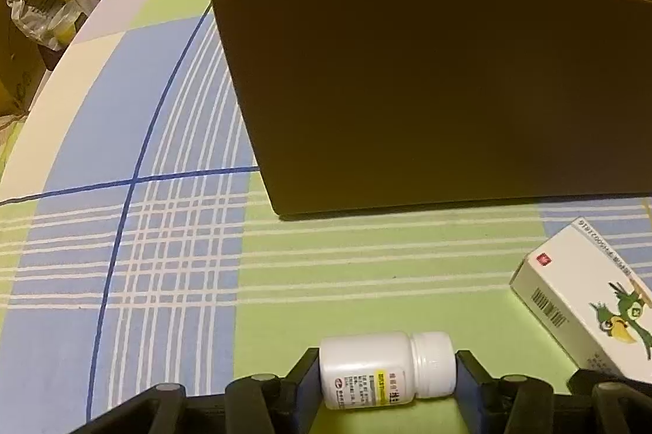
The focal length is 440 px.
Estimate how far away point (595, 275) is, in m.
0.17
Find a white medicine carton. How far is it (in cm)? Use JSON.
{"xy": [583, 291], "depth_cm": 16.3}
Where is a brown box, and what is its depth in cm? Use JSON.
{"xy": [397, 85], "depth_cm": 14.1}
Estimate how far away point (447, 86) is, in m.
0.14
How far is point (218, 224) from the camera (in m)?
0.20
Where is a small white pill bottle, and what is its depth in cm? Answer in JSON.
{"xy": [374, 368], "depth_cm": 14.1}
